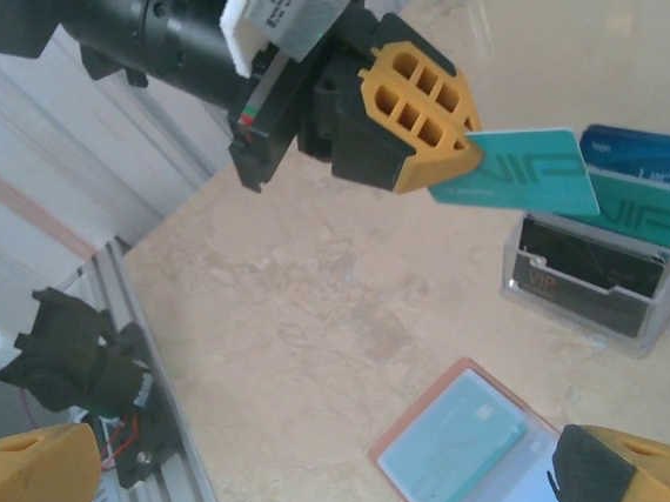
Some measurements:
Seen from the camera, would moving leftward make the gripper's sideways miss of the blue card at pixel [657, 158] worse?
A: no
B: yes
B
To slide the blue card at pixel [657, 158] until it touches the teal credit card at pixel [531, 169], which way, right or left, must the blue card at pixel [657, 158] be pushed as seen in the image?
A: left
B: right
A
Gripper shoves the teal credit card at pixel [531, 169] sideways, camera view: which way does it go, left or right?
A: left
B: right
B
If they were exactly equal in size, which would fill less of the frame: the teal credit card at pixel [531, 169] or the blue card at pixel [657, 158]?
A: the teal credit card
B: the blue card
B
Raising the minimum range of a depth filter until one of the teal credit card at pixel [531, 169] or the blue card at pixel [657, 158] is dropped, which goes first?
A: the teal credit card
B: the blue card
A
